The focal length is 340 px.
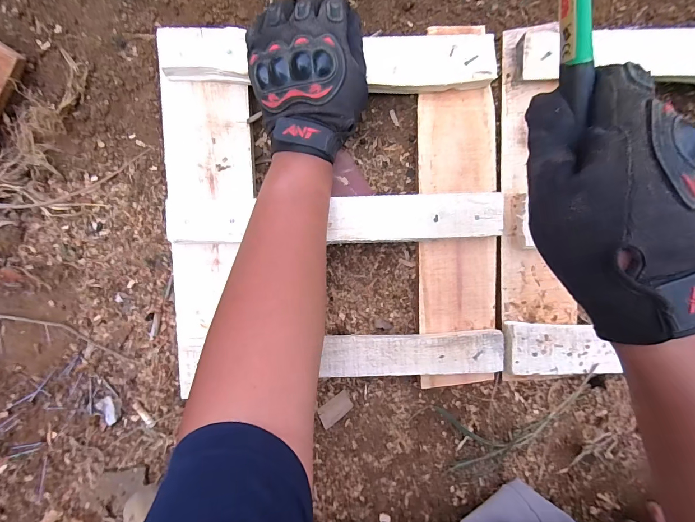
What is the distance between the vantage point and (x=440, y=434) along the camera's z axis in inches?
15.85

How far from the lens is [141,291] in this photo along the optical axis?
1.307ft

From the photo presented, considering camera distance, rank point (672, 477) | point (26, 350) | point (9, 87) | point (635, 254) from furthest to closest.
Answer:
1. point (26, 350)
2. point (9, 87)
3. point (672, 477)
4. point (635, 254)

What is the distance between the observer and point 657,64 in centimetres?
37.1

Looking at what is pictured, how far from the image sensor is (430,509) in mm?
385

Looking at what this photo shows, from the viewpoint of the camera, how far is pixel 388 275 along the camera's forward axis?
0.424 meters

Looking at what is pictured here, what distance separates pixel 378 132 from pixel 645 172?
274mm

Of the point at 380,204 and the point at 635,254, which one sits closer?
the point at 635,254

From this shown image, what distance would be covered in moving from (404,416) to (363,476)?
0.079m

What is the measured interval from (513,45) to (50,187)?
538 mm

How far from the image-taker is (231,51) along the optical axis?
342 millimetres

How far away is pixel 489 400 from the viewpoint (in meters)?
0.412

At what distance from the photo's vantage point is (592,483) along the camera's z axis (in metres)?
0.405

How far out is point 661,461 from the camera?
0.209 metres

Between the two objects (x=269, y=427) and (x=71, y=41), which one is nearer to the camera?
(x=269, y=427)

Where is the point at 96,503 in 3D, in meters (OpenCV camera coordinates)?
(-0.258, 0.249, 0.351)

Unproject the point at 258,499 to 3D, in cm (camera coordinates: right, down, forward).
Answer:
(-4.9, 13.2, 19.0)

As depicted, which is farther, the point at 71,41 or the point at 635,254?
the point at 71,41

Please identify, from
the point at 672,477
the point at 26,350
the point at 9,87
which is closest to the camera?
the point at 672,477

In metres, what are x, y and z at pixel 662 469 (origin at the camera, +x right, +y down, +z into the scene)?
(0.190, 0.126, 0.209)

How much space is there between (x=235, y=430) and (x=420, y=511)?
0.935ft

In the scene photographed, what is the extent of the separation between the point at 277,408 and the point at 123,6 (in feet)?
1.417

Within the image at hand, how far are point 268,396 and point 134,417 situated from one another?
24.4 centimetres
